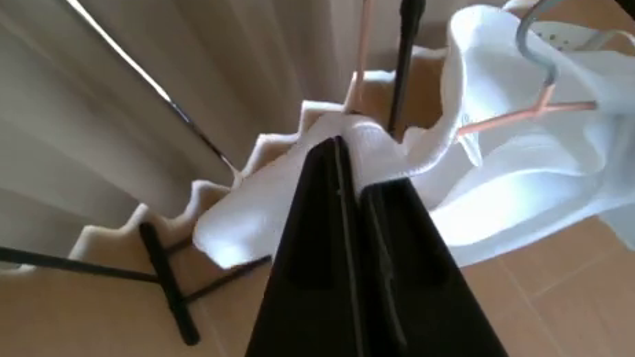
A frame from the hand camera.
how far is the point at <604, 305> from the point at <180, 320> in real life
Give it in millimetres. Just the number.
1196

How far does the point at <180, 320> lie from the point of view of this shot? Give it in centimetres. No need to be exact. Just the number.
132

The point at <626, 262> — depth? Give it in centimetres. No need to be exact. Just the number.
127

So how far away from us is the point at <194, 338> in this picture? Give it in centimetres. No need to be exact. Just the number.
131

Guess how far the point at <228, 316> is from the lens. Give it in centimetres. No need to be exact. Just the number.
133

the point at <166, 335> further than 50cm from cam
Yes.

